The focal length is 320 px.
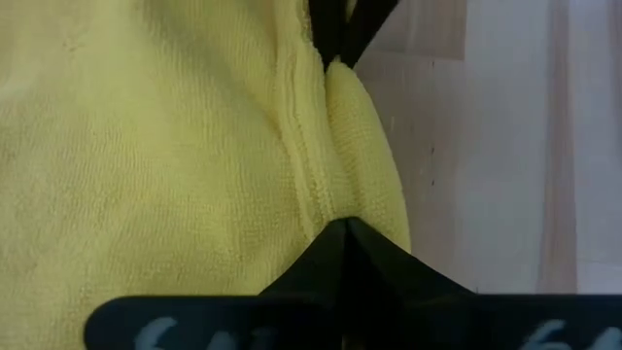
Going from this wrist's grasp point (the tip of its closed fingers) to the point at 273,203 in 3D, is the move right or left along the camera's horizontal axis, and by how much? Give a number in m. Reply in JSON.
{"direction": "left", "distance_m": 0.025}

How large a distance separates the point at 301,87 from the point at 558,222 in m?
0.11

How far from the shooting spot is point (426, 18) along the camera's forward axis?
0.438 ft

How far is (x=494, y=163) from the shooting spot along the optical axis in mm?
121

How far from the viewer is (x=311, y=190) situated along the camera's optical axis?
0.12 m

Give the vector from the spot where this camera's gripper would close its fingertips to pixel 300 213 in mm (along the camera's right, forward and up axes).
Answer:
(-15, 9, 6)

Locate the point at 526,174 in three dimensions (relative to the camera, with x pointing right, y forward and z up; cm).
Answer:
(8.1, 11.9, 0.1)

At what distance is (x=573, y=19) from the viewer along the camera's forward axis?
0.13 metres

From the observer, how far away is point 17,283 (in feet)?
0.37

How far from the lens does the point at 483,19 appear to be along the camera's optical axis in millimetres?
132

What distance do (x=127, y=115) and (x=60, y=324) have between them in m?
0.08

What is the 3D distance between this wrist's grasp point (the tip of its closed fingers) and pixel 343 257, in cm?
3.0

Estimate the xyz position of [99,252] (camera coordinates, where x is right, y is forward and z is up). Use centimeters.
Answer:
(-7.9, 11.5, -2.7)

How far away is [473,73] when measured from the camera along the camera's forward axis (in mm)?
128

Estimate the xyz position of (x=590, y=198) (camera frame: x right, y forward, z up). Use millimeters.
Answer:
(104, 116, -8)

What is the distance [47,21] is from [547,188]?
0.698 feet

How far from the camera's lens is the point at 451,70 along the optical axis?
12.9 cm

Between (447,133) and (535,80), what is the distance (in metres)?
0.04

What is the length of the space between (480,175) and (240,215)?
92 millimetres

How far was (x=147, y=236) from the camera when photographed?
117 millimetres

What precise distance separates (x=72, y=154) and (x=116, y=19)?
5.6 cm
